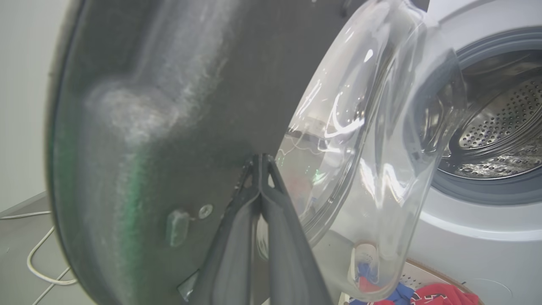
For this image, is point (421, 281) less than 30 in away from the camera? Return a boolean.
True
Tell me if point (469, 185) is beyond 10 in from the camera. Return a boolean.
True
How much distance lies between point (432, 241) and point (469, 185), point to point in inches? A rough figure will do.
~7 in
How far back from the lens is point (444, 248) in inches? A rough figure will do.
~19 in
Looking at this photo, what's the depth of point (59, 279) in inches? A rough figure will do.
~20 in
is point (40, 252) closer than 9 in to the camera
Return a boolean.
False
